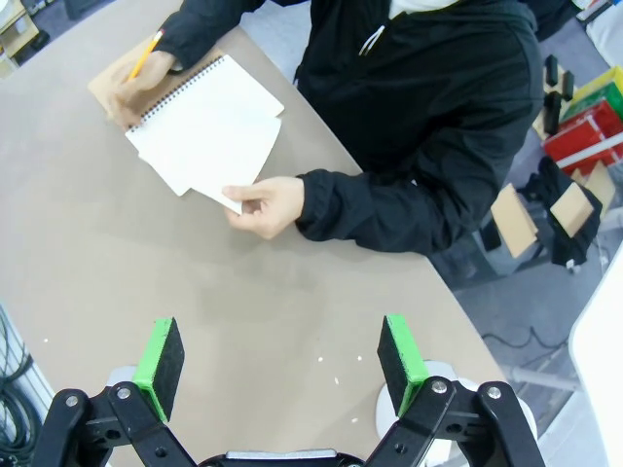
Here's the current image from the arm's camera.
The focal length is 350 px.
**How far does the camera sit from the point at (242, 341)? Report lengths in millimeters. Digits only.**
467

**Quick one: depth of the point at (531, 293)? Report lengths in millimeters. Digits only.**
1553

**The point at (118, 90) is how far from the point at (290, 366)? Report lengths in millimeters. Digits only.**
452

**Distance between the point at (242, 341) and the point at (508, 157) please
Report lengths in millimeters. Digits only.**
444

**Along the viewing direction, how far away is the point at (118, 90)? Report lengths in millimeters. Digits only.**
402

